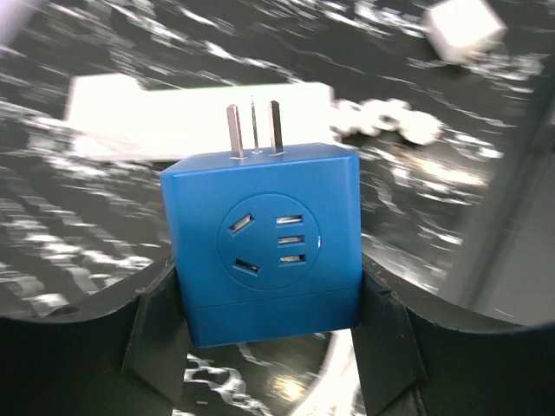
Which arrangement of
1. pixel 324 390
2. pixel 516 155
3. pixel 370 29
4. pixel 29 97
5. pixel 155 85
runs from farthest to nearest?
pixel 29 97, pixel 155 85, pixel 370 29, pixel 516 155, pixel 324 390

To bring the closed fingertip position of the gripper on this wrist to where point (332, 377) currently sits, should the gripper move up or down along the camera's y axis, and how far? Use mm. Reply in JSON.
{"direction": "down", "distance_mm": 132}

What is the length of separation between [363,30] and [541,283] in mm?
345

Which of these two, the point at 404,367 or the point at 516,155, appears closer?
the point at 404,367

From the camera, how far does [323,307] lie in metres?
0.109

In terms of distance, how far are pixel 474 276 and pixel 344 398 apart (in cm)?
17.2

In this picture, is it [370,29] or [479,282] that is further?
[370,29]

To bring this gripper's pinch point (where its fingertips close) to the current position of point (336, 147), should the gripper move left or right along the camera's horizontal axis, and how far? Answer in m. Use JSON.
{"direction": "right", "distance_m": 0.022}

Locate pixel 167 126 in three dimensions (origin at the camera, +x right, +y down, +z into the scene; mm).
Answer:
(-130, -100, 396)

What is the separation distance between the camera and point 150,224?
0.400 meters

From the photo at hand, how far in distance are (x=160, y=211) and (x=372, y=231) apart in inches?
9.63

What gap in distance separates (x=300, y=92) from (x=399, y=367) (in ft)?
1.124

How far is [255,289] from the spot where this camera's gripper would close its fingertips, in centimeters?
4.5

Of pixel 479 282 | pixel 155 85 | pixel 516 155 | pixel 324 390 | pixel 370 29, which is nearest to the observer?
pixel 324 390

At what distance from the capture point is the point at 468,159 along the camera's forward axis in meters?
0.359

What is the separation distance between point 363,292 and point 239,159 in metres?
0.061

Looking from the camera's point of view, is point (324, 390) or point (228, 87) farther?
point (228, 87)

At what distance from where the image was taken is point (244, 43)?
1.467 ft

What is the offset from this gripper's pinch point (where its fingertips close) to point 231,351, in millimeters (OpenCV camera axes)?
(-46, 126, 198)

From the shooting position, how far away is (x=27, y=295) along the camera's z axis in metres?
0.403

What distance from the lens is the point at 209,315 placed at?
0.107 meters

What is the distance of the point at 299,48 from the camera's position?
43.1 cm

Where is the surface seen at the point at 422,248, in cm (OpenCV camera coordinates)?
(14.7, 3.8, 34.4)

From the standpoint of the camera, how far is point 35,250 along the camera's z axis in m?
0.417

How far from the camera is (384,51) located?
409 millimetres

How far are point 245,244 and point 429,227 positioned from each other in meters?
0.298

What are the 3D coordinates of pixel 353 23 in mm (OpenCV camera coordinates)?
(95, -239, 427)
